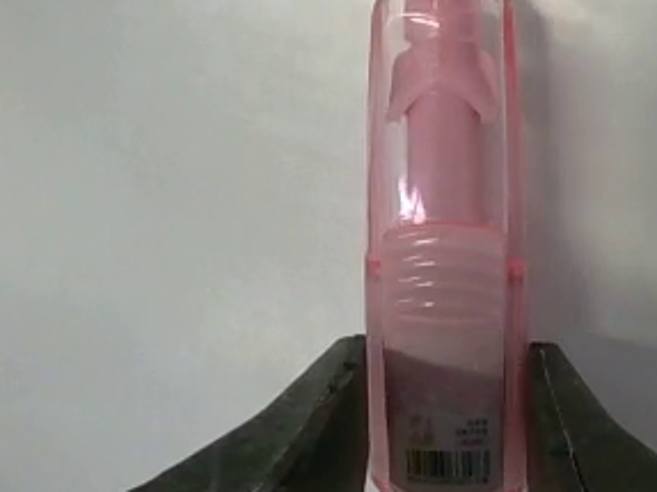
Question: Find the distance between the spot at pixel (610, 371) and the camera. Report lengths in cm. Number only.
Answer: 15.3

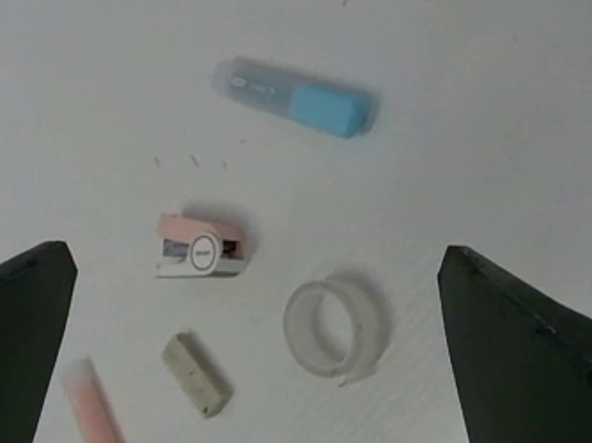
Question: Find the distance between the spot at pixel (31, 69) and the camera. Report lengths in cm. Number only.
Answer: 59.2

